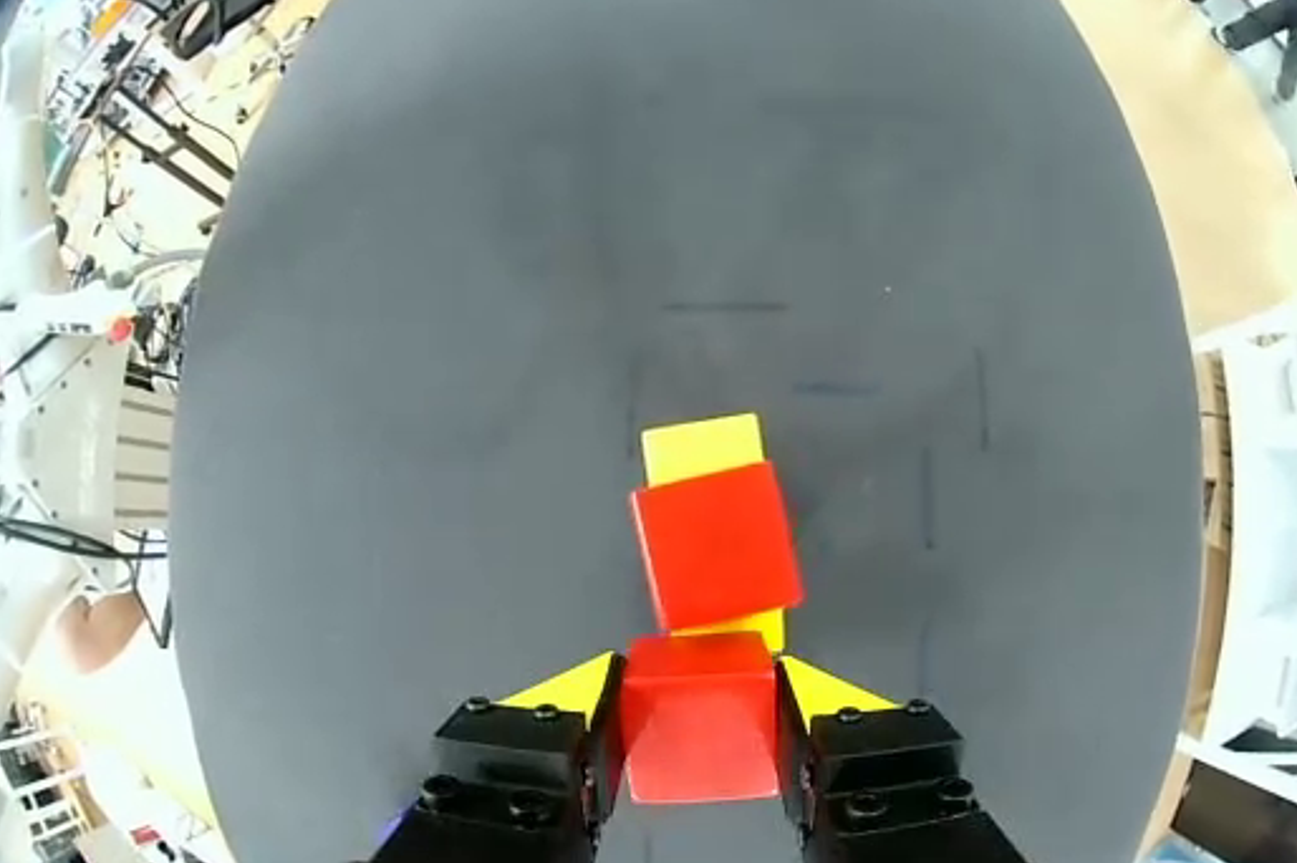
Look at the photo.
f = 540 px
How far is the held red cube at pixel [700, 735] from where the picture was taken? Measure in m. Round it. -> About 0.09m from the camera.
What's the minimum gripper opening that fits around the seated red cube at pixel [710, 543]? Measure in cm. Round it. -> Roughly 3cm.
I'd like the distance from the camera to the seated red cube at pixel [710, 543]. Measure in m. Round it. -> Close to 0.11m.
